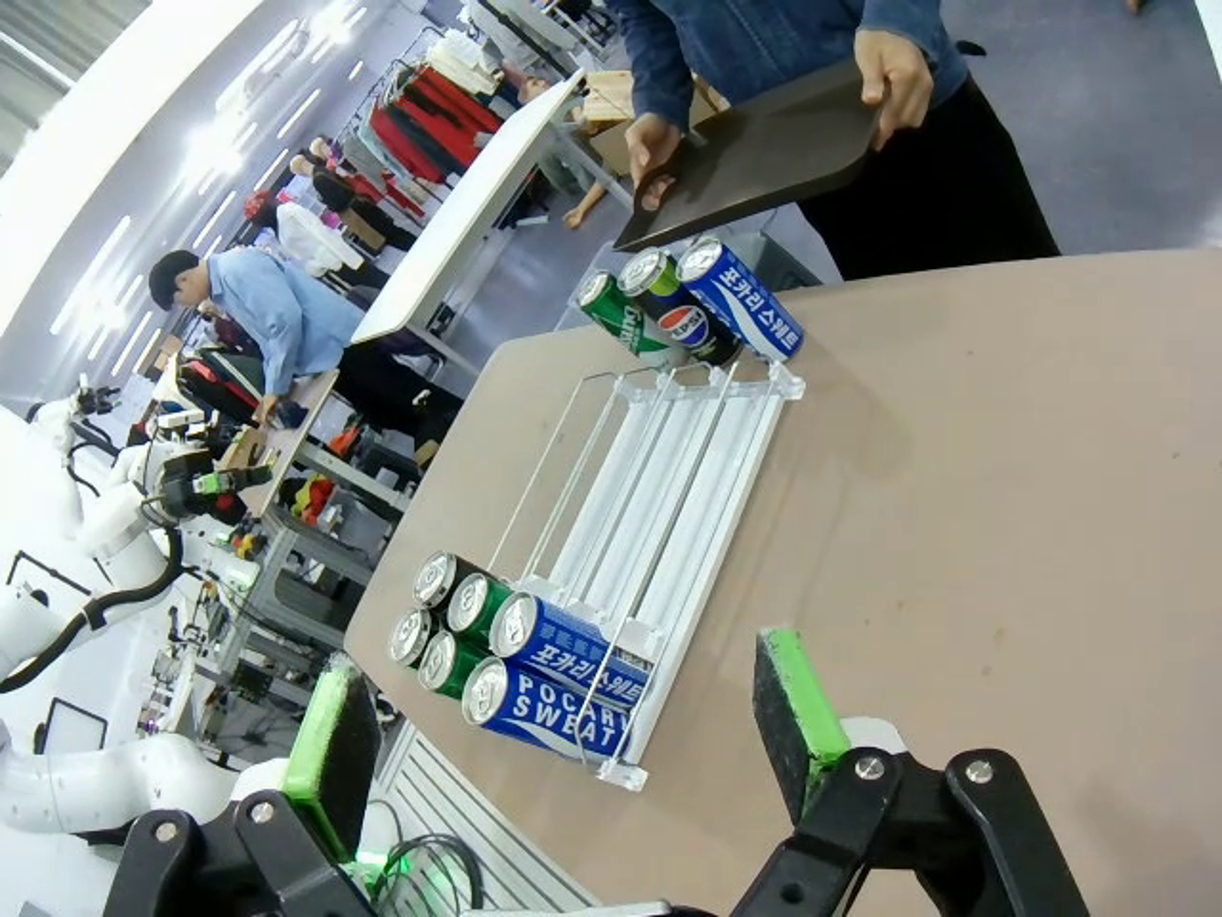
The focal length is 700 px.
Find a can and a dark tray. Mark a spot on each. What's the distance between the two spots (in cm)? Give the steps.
Can: pixel (715, 272), depth ≈ 57.9 cm
Dark tray: pixel (791, 144), depth ≈ 70.6 cm
Gap across the image ≈ 22.6 cm
Depth gap = 70.6 − 57.9 = 12.7 cm
Distance = √(gap across the image² + depth gap²) = √(22.6² + 12.7²) = 25.9 cm
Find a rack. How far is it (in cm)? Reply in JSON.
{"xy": [642, 520], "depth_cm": 66.5}
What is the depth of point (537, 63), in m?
3.690
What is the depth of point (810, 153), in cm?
65.9
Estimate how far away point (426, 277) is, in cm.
203.2
